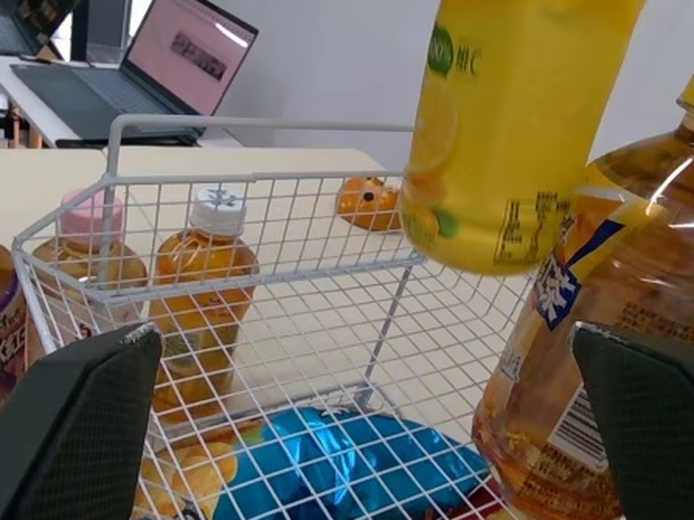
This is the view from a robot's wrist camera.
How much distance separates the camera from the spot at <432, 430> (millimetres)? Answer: 302mm
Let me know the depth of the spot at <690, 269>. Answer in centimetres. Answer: 15.3cm
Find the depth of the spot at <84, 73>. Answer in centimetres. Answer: 119.0cm
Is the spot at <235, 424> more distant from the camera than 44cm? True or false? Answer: false
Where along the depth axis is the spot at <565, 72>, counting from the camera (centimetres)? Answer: 16.3cm
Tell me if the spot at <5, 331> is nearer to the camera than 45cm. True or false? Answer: true
